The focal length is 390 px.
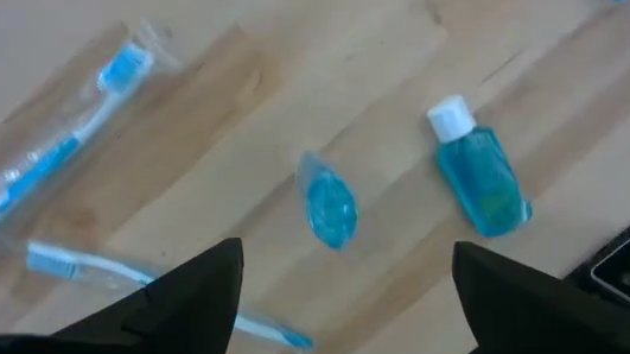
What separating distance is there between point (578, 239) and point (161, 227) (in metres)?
0.282

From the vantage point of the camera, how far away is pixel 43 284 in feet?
0.774

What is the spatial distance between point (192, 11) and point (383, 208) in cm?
16.2

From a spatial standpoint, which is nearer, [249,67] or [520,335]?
[520,335]

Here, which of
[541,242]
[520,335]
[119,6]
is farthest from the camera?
[541,242]

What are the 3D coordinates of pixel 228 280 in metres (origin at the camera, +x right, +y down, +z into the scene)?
(-0.021, 0.025, 0.092)

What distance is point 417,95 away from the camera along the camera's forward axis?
0.776 ft

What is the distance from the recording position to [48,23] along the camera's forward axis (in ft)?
0.684

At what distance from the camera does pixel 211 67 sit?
0.727ft

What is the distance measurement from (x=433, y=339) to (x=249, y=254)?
0.146 m

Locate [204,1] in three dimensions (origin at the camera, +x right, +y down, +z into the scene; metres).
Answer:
(-0.061, -0.097, 0.215)

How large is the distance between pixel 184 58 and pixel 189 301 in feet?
0.591

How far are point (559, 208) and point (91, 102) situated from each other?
304mm

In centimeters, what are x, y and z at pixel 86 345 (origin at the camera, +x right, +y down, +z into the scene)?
(-2.7, 2.0, 4.5)

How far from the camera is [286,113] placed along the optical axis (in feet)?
0.758

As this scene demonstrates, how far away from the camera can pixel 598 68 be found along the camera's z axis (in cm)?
24.5

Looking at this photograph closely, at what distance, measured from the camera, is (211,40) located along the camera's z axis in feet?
0.718

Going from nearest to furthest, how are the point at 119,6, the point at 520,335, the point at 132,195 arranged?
the point at 520,335
the point at 119,6
the point at 132,195

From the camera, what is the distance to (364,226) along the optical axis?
25.0cm

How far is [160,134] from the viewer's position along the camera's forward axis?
8.89 inches

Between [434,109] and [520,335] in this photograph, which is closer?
[520,335]

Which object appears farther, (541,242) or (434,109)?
(541,242)

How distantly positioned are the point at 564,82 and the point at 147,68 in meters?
0.254
